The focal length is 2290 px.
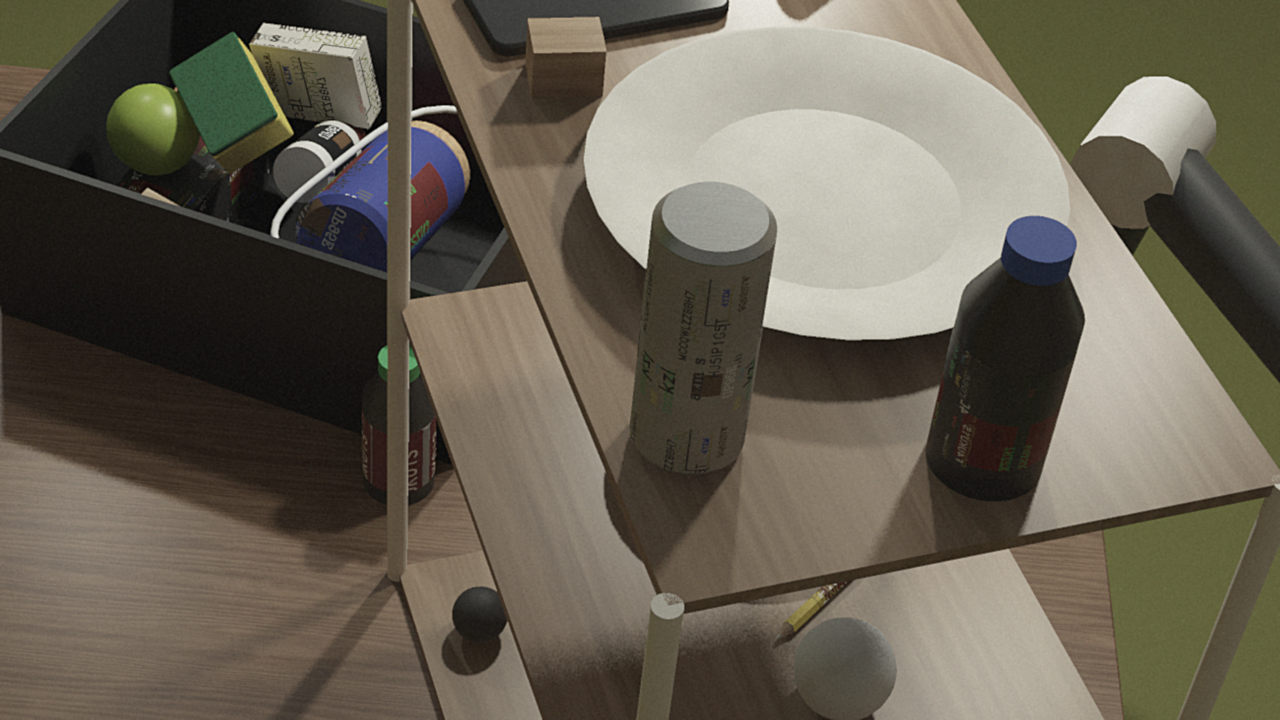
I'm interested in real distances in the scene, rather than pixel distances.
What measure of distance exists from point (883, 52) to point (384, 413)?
559 mm

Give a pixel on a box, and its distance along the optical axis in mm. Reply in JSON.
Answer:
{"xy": [318, 74], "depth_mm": 1853}

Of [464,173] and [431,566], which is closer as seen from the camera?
[431,566]

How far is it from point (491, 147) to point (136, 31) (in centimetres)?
79.8

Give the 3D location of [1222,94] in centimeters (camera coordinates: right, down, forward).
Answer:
(87.2, -39.8, 343.4)

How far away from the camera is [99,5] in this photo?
3.379 meters

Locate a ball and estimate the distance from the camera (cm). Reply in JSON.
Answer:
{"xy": [845, 669], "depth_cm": 123.3}

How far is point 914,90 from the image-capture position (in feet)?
4.046

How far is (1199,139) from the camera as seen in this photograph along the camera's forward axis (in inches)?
54.19

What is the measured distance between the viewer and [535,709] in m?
1.586

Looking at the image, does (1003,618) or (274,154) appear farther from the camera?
(274,154)

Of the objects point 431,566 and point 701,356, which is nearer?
point 701,356

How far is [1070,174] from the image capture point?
121.2 cm

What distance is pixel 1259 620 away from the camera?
269.2 centimetres

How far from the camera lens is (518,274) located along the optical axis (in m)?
1.750

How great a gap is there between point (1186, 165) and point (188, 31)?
0.957m

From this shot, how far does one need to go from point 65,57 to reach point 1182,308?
1.745 m

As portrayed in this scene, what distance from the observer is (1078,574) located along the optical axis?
172.5 cm

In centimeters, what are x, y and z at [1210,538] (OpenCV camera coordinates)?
(69.2, 21.6, 278.1)
